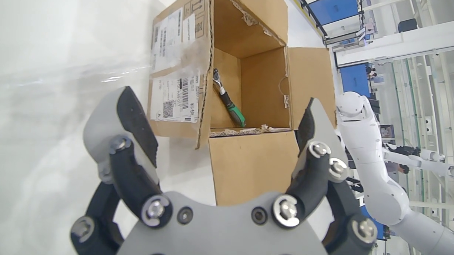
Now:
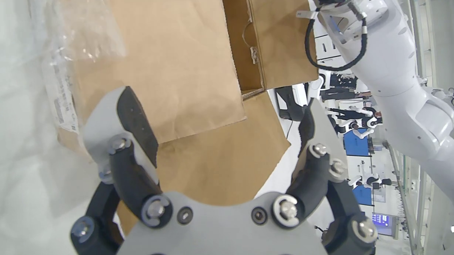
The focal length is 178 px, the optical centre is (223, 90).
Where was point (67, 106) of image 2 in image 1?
[187, 106]
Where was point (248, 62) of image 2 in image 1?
[281, 106]
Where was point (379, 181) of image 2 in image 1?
out of view
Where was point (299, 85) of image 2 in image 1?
hidden
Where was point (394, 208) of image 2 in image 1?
out of view
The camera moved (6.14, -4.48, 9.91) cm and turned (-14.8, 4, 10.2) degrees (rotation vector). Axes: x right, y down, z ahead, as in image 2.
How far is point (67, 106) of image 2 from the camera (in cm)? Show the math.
Match in image 1: (187, 106)
Lens distortion: too large to triangulate
Estimated depth ≈ 14.4 cm
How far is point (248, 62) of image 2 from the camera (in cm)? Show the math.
Match in image 1: (281, 106)
Lens distortion: small
Corrected for the turn = (281, 106) rotated by (14.8, -4, -10.2) degrees = (266, 51)
Parallax in x = 266 − 248 = 18 px
Pixels from centre = 266 − 223 = 43 px
Depth = (focal length × move right − pixels from centre × move ahead) / parallax = (178 × 6.14 − 43 × 9.91) / 18 = (1092.92 − 426.13) / 18 = 666.79 / 18 = 37.0 cm
